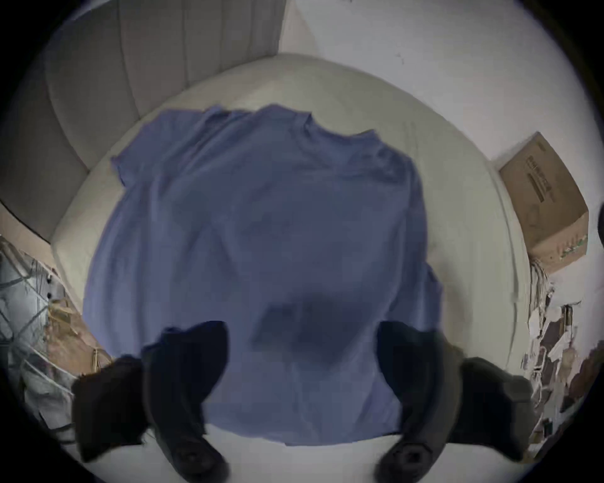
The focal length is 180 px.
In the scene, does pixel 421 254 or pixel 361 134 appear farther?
pixel 361 134

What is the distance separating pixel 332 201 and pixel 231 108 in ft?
0.864

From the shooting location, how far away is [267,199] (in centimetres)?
20.0

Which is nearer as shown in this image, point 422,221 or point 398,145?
point 422,221

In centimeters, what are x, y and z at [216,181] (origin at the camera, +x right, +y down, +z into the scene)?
(-10.6, -7.5, 19.6)

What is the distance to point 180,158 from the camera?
0.626 feet

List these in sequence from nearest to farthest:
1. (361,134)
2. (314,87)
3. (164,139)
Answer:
(164,139) → (361,134) → (314,87)

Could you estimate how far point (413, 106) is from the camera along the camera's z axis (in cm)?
45.8

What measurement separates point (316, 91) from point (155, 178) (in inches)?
15.27

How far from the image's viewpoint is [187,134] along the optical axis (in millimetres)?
203

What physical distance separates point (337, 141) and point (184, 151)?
225 millimetres

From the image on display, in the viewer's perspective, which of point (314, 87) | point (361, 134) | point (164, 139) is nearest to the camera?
point (164, 139)

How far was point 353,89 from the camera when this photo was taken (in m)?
0.384

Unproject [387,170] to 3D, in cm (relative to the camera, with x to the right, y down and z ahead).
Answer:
(13.3, -11.2, 24.3)

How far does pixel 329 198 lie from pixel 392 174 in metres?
0.122

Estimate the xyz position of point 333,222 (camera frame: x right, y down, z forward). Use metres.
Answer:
(0.035, -0.023, 0.201)

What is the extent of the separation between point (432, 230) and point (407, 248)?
0.062 m

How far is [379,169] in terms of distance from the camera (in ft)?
0.788

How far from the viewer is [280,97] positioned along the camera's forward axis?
0.288 meters

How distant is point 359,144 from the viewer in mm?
249

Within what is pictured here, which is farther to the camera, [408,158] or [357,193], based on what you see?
[408,158]

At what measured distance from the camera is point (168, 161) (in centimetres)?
18.5

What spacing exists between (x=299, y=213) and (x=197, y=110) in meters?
0.290
